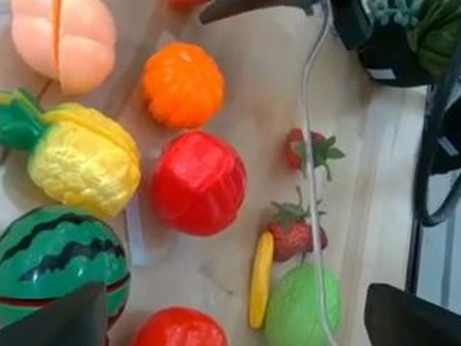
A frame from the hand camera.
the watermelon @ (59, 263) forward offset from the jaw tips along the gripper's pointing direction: 0.071 meters
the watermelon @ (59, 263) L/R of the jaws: left
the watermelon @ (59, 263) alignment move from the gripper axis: left 0.065 meters, down 0.023 meters
